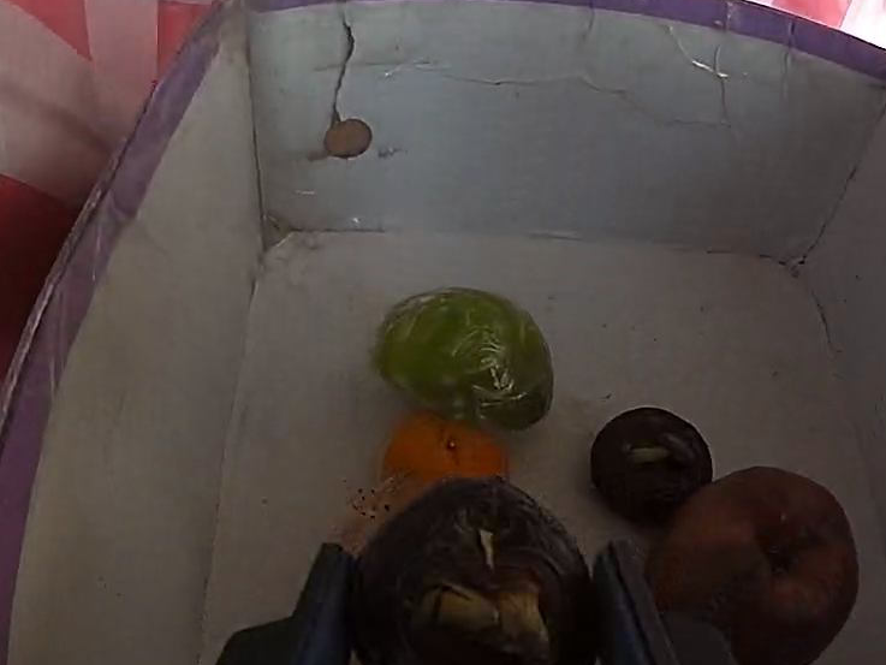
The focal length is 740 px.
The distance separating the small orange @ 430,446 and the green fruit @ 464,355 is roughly 1.1in.
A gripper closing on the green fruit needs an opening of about 2.2in.
